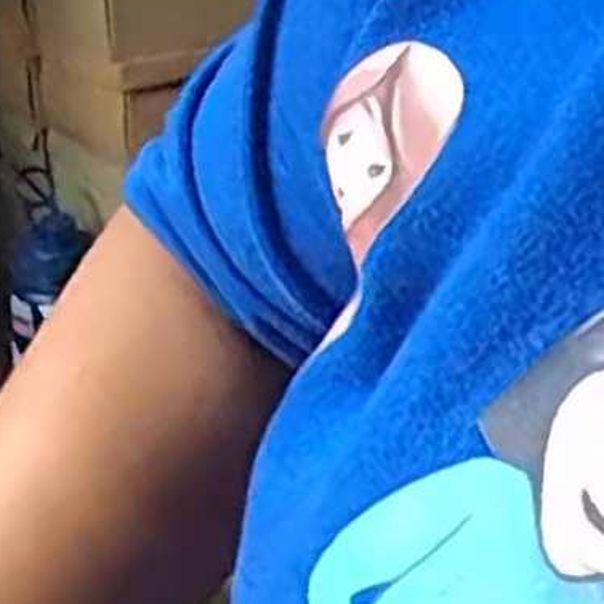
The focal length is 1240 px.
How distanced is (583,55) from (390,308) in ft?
0.170

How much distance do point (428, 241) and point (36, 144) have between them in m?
1.154

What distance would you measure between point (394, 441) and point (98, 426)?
6.23 inches

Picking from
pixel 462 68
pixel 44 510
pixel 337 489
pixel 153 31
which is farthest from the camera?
pixel 153 31

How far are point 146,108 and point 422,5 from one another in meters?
0.911

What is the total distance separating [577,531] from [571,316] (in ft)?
0.099

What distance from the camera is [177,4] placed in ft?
3.643

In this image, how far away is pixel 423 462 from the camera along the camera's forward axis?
18.7 cm

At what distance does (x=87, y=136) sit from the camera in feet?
3.978

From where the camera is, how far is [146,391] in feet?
1.116

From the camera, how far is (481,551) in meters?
0.178

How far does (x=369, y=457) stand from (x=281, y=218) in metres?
0.125

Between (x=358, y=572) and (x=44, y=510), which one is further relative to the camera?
(x=44, y=510)

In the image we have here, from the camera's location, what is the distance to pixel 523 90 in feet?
0.678

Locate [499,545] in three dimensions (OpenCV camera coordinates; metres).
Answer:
(0.027, 0.034, 0.177)

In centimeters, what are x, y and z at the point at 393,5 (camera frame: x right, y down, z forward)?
(1.7, -5.6, 23.2)

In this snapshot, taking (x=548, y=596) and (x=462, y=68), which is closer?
(x=548, y=596)

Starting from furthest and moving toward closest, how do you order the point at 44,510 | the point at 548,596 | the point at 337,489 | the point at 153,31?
the point at 153,31 → the point at 44,510 → the point at 337,489 → the point at 548,596

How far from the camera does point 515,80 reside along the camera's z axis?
0.209 metres

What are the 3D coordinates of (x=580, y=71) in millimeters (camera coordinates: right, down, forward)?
(45, -37, 199)

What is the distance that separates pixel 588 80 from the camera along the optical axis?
0.197 metres

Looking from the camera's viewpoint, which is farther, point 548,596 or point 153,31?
point 153,31

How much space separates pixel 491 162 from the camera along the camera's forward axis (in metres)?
0.205
